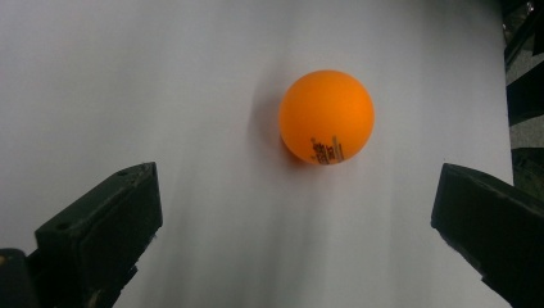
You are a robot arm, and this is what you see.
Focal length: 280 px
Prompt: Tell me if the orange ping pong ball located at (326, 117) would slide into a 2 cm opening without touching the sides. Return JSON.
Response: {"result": false}

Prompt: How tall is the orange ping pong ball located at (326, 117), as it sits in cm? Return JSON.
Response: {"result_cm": 4.1}

